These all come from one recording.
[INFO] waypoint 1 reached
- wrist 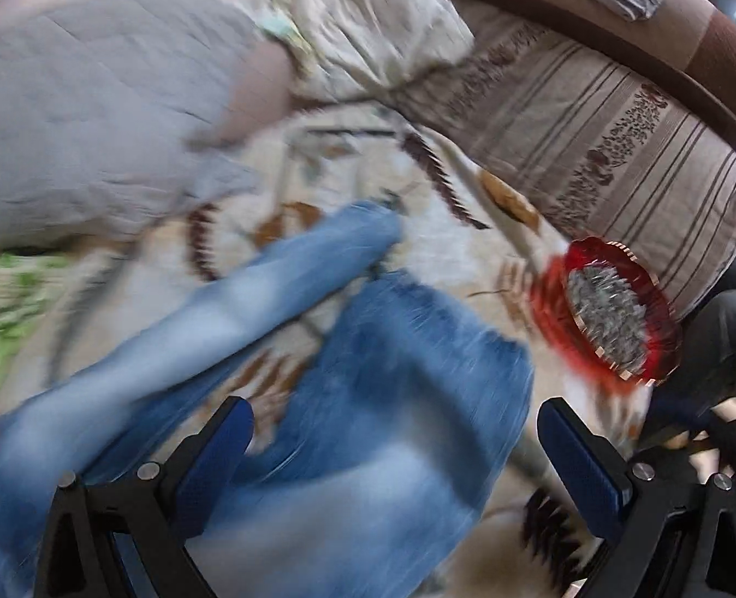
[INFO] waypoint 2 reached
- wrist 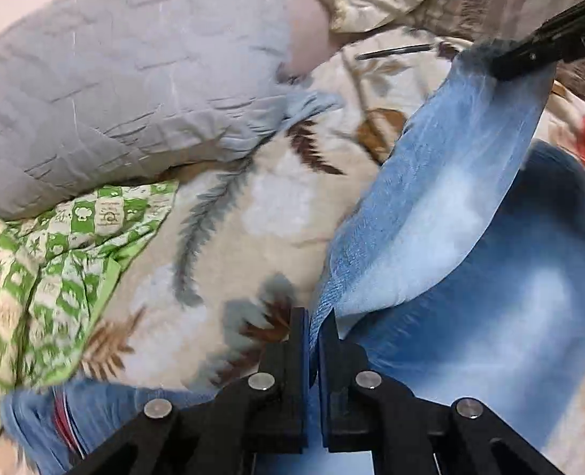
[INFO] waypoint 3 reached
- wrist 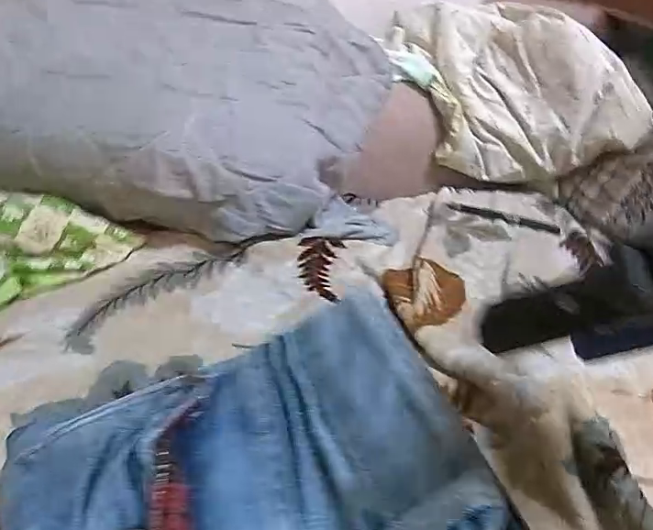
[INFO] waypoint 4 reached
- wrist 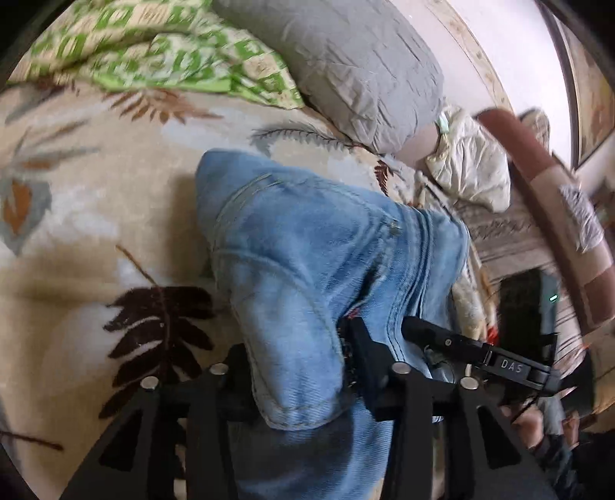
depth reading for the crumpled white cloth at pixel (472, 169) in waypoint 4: 23 in
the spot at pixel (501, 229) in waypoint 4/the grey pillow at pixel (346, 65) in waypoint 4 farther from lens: the spot at pixel (501, 229) in waypoint 4
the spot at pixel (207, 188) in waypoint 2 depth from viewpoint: 17 in
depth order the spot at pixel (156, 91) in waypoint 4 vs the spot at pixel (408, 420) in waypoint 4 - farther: the spot at pixel (156, 91) in waypoint 4
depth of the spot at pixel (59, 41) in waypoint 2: 12 in
